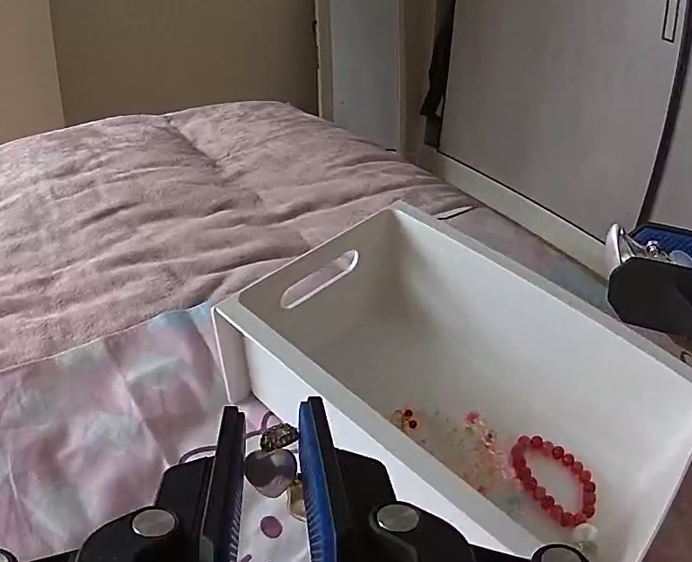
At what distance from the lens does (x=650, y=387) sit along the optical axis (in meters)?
0.315

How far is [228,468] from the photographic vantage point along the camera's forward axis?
9.4 centimetres

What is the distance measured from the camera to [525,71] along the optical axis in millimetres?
1663

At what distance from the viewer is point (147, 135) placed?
0.799m

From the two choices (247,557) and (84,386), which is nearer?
(247,557)

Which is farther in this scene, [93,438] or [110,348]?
[110,348]

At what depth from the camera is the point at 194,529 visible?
7.9 cm

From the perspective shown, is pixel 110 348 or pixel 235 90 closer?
pixel 110 348

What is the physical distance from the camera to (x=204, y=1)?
1.373 metres

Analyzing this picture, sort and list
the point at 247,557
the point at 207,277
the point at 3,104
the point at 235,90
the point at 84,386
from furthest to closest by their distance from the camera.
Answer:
the point at 235,90
the point at 3,104
the point at 207,277
the point at 84,386
the point at 247,557

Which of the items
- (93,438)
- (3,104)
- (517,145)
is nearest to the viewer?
(93,438)

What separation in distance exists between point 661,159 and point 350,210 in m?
1.250

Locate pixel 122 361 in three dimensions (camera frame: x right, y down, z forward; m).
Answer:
(-0.180, 0.066, 0.404)

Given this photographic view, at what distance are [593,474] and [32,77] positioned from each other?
4.603ft

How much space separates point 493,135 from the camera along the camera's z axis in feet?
6.161

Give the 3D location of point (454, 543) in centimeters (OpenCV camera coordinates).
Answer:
(1.8, 4.0, 7.5)

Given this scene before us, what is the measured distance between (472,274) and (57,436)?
0.330m

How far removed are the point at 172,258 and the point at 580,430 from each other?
0.413 metres

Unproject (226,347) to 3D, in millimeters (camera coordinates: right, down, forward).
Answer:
(-82, 46, 360)

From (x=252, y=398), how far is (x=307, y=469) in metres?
0.311

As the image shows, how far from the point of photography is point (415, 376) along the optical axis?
423 millimetres

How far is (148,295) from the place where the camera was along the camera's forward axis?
47.2 centimetres

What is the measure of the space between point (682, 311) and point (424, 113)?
2.100m
